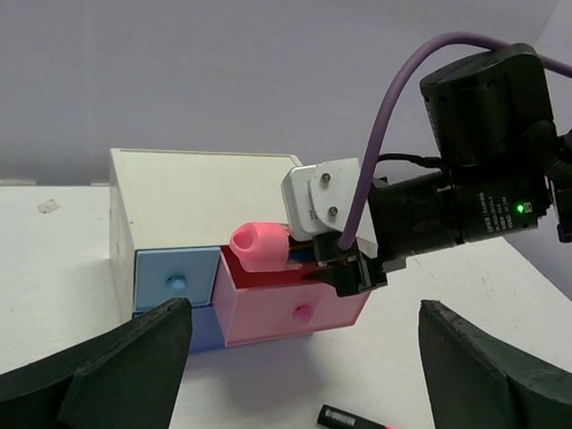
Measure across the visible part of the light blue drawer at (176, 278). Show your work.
Real size: about 7.2 cm
Edges: (135, 281), (213, 277)
Size in pixels = sqrt((213 - 135)^2 + (281 - 277)^2) = 78 px
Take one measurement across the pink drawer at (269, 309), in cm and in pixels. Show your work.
Real size: about 12.8 cm
Edges: (213, 292), (329, 329)
Size in pixels = sqrt((329 - 213)^2 + (329 - 292)^2) = 122 px
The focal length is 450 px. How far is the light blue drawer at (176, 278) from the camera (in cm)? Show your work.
Distance = focal length * real size / size in pixels = 450 * 7.2 / 78 = 41.5 cm
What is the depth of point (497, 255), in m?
0.886
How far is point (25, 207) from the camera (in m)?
0.617
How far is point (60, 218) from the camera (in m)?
0.620
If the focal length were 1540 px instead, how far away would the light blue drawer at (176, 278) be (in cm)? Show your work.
Distance = focal length * real size / size in pixels = 1540 * 7.2 / 78 = 142.2 cm
